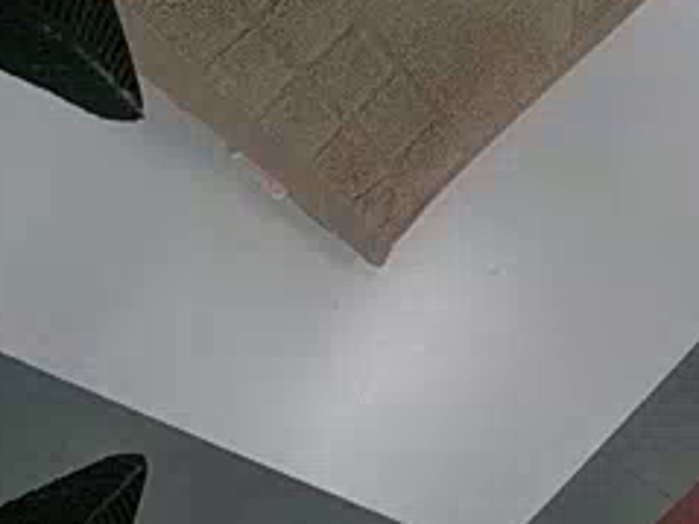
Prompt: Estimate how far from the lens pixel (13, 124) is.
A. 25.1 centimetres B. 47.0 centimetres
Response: A.

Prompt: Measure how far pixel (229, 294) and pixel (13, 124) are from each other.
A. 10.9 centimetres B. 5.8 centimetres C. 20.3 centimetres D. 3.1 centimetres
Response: A.

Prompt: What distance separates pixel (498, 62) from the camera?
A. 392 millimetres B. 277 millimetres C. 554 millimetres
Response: B.

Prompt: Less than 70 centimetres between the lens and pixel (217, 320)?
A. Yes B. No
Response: A.

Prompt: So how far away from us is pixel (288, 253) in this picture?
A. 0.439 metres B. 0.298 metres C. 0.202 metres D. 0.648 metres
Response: B.

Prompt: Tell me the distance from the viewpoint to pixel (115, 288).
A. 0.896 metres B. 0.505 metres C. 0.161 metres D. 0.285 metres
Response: D.

